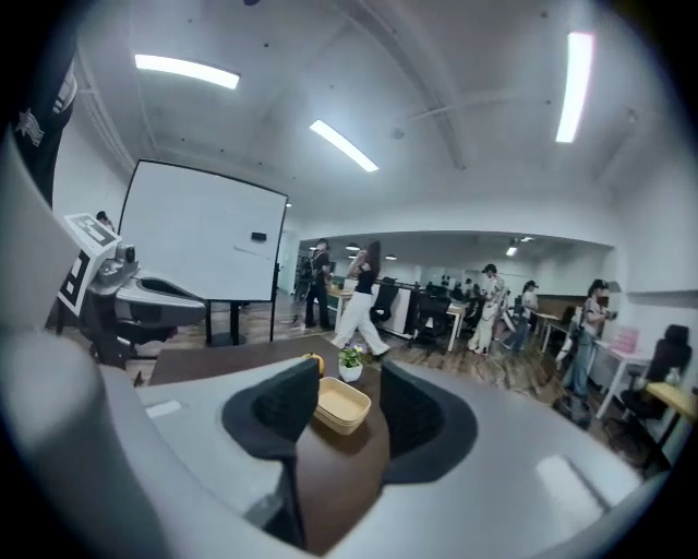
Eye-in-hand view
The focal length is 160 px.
Input: Estimate how far from the lens the spot at <469, 199> is. Report lengths in feet. Answer in JSON.
Output: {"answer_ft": 7.7}
Input: Estimate the real-world distance between the spot at <203, 217> and the spot at <280, 133>. Report lengths in feet. Answer in JSON.
Output: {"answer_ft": 10.0}
Input: I need to know which of the spot at <382, 339> and the spot at <203, 217> is farther from the camera. Answer in JSON.
Output: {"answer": "spot at <382, 339>"}
Input: How far from the spot at <385, 130> is the spot at <241, 158>, in feet? Answer in JSON.
Output: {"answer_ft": 12.1}
Input: the spot at <280, 133> vs the spot at <385, 130>, which is further away
Answer in JSON.
Output: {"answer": "spot at <280, 133>"}
Input: So how far away from us is the spot at <241, 158> in this picture, in feet? Answer in JSON.
Output: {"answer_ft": 10.6}
Input: Estimate the camera's range to the spot at <315, 265>. Report lengths in feet. Answer in JSON.
Output: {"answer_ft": 9.2}
